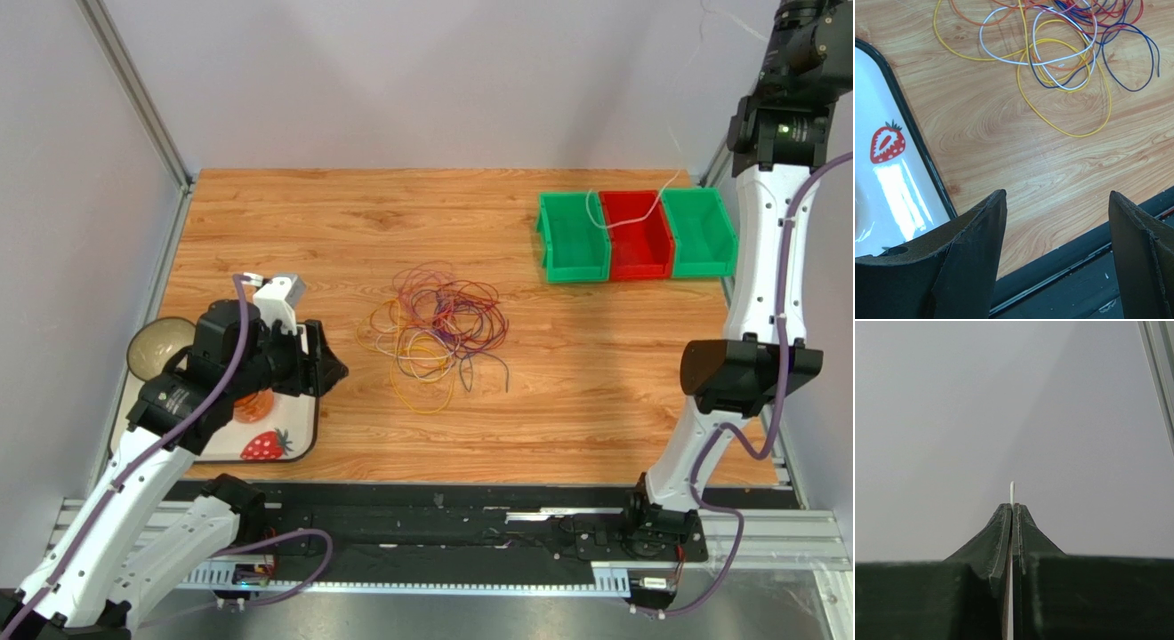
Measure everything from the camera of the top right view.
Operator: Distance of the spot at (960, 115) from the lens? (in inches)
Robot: Approximately 12.9 in.
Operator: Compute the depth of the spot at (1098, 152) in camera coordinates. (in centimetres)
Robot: 36.8 cm.
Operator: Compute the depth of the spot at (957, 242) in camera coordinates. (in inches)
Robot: Roughly 3.3 in from the viewpoint.
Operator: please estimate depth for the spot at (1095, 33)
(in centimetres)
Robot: The depth is 36.0 cm.
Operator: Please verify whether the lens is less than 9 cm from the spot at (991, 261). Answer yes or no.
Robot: No
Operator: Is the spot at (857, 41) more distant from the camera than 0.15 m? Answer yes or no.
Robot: Yes
